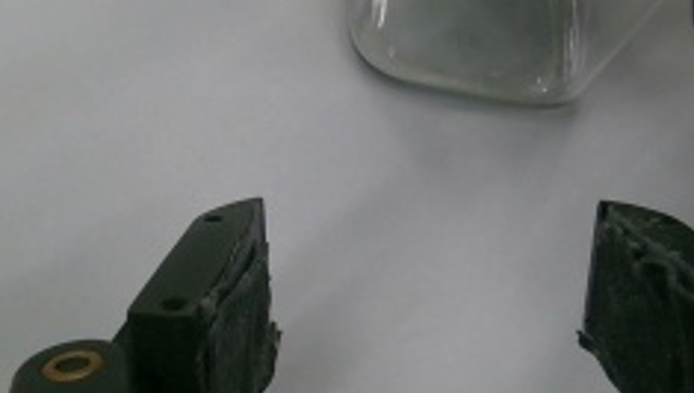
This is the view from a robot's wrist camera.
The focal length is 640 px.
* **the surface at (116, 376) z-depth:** 2.6 in.
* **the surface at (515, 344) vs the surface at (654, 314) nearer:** The surface at (654, 314).
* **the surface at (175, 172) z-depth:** 5.9 in.
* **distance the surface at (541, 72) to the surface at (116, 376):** 6.1 in.
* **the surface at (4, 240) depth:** 5.3 in.
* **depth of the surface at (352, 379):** 5.3 in.
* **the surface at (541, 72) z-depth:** 7.4 in.
